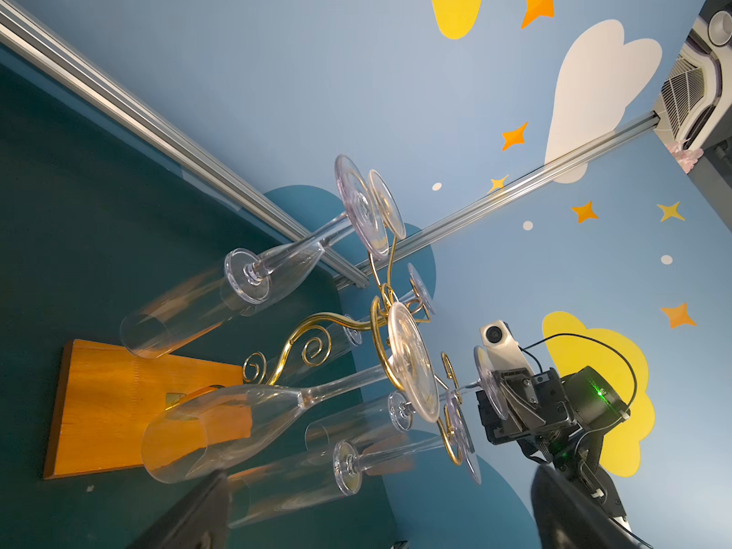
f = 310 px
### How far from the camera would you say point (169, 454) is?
22.1 cm

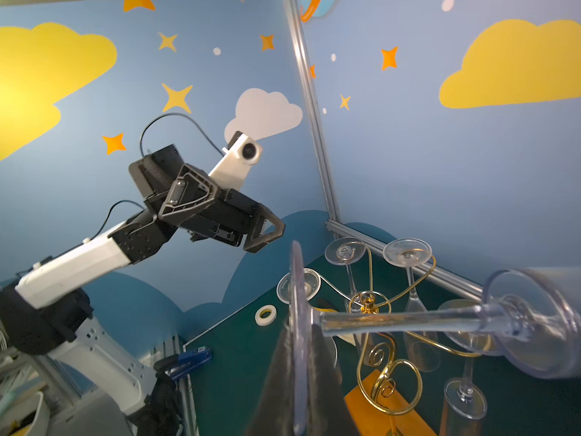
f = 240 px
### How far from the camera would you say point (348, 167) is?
88.4 cm

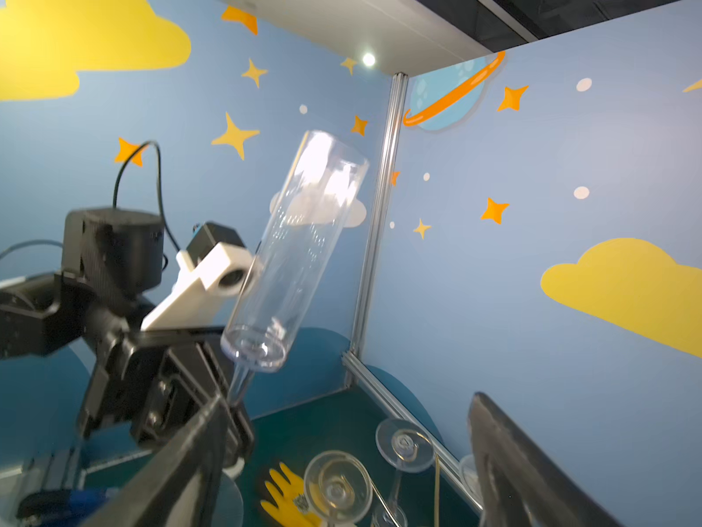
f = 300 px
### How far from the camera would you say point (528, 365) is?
60.6 cm

